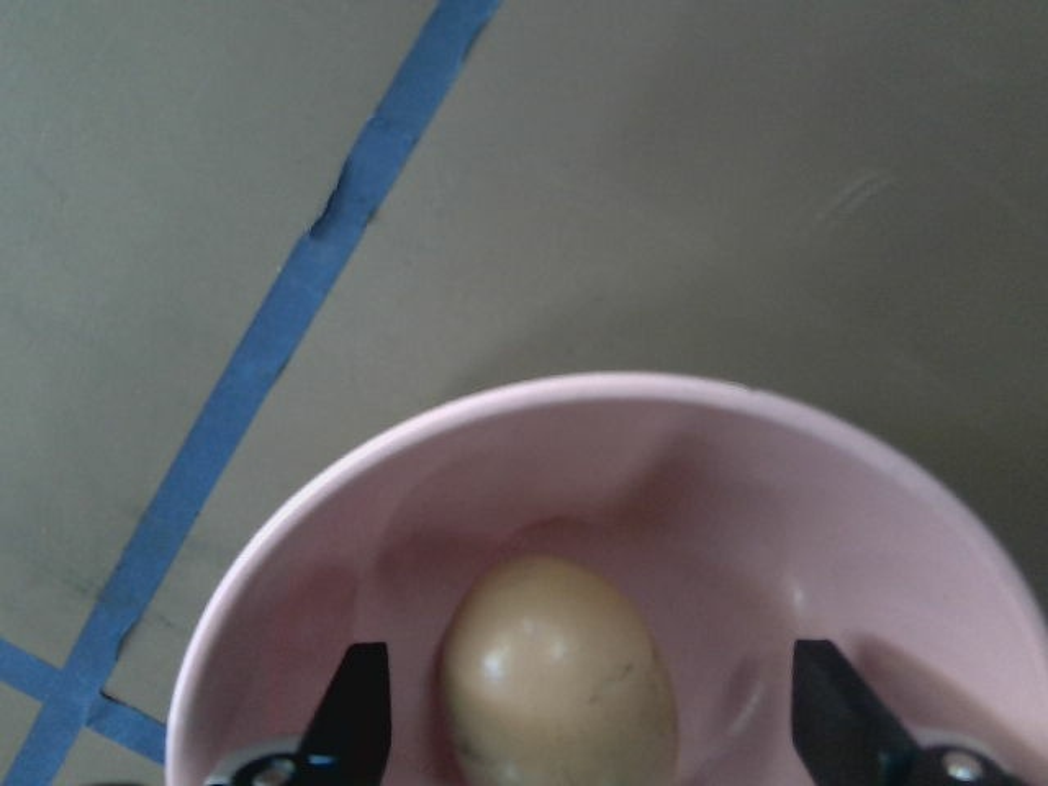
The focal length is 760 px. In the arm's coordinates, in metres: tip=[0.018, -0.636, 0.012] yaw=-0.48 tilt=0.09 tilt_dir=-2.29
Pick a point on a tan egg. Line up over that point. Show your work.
Tan egg: pixel (554, 680)
Where the gripper would land: (587, 667)
Gap right in the image ≈ -0.007 m
Gap up in the image ≈ 0.014 m
Image right, in the arm's axes = (cos(yaw), sin(yaw)) = (cos(-0.48), sin(-0.48)) = (0.887, -0.462)
Image up, in the arm's axes = (-sin(yaw), cos(yaw)) = (0.462, 0.887)
Move = gap right × image right + gap up × image up = -0.007 × (0.887, -0.462) + 0.014 × (0.462, 0.887) = (0.000, 0.016) m
Target = tip + move = (0.018, -0.636) + (0.000, 0.016) = (0.018, -0.620) m
Length of the move = √(0.000² + 0.016²) = 0.016 m
Lined up before the move (within 0.02 m)? 0.016 < 0.02, so yes
